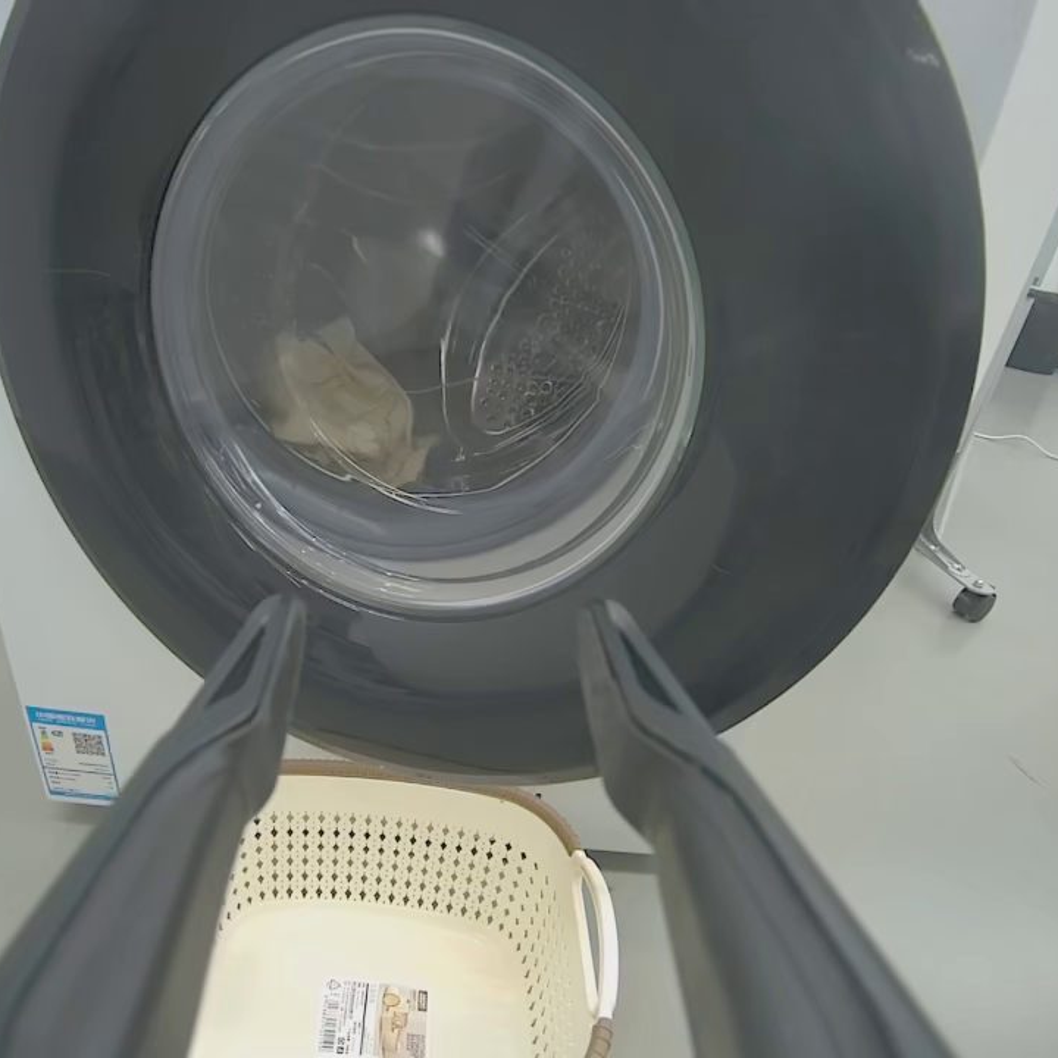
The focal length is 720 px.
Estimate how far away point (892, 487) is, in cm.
27.9
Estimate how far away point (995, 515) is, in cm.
149.9
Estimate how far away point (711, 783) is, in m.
0.07
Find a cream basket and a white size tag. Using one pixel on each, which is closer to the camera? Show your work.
Cream basket: at (416, 883), depth ≈ 58.4 cm
White size tag: at (371, 1011), depth ≈ 52.4 cm
Depths: 52.4 < 58.4
Answer: white size tag
